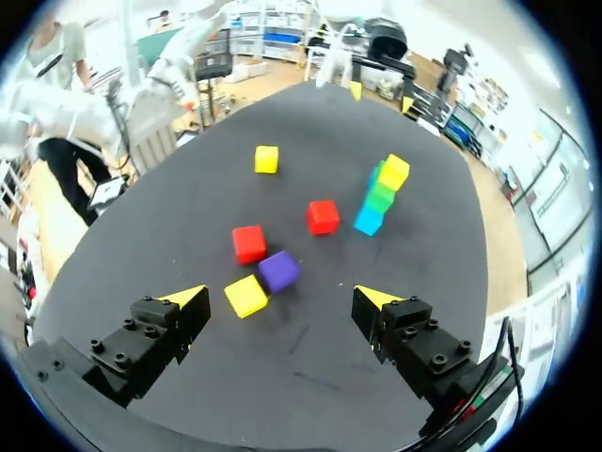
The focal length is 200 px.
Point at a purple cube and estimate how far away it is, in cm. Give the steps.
Location: (278, 269)
Edges: (264, 281), (294, 260)
Span in the image = √((294 - 264)² + (281 - 260)²) = 37 px
Real span ≈ 3.6 cm
Distance = focal length · real span / span in the image = 200 · 3.6 / 37 = 19.5 cm
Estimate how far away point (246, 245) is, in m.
0.202
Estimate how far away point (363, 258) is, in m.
0.239
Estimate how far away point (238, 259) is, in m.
0.204
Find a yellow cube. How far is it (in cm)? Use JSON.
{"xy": [245, 296], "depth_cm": 17.1}
